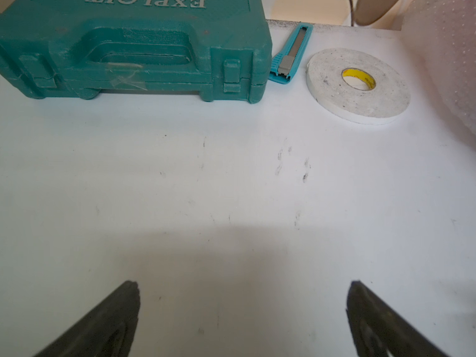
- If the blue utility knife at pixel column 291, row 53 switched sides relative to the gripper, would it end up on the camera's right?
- No
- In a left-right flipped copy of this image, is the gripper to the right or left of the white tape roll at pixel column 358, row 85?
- Right
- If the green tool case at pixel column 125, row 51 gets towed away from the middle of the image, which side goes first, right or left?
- Left
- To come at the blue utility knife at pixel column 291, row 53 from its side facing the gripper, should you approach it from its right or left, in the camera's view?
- Left
